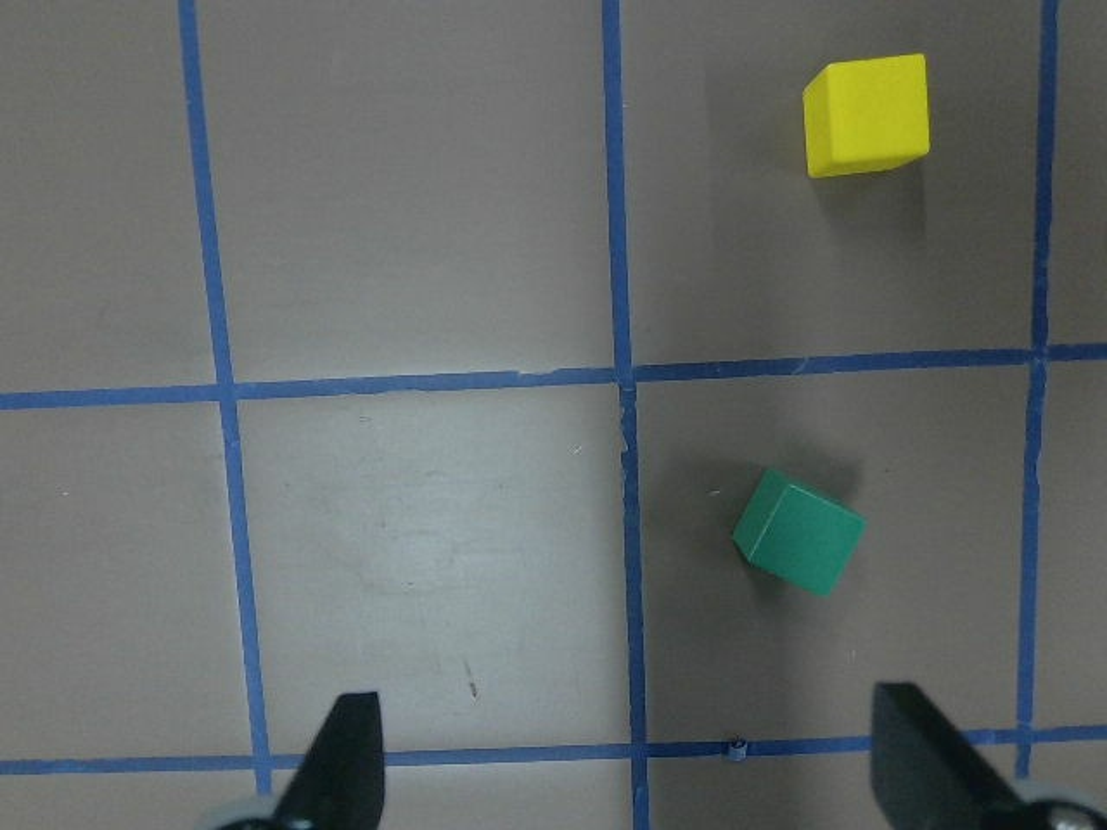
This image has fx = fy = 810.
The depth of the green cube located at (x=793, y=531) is 0.438 metres.
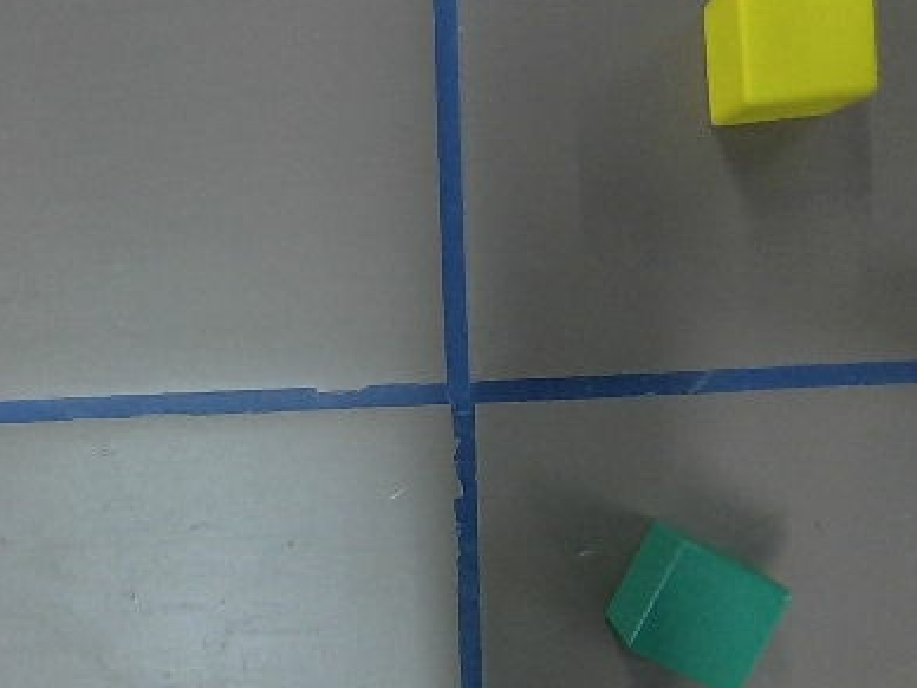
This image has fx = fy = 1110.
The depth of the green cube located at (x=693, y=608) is 0.440 metres.
